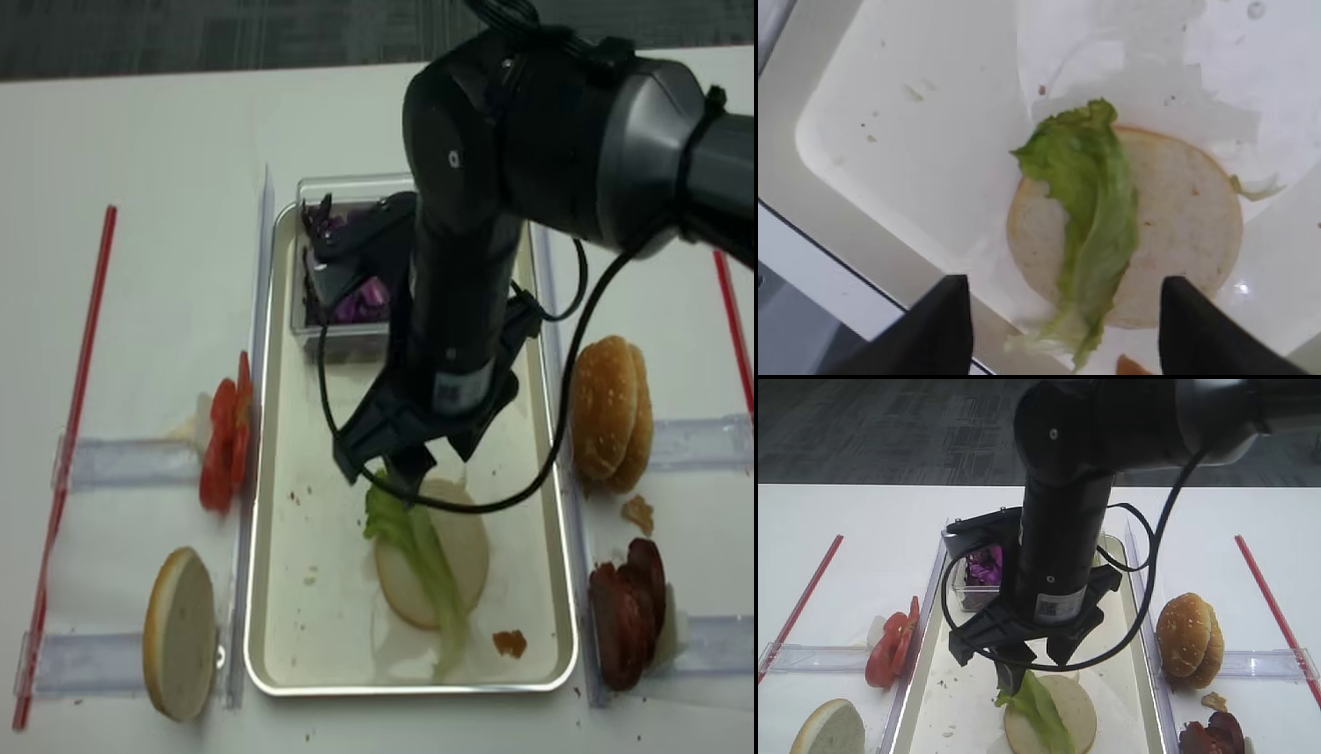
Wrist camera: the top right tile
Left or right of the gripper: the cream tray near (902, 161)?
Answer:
left
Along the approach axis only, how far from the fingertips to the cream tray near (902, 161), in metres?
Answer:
0.097 m
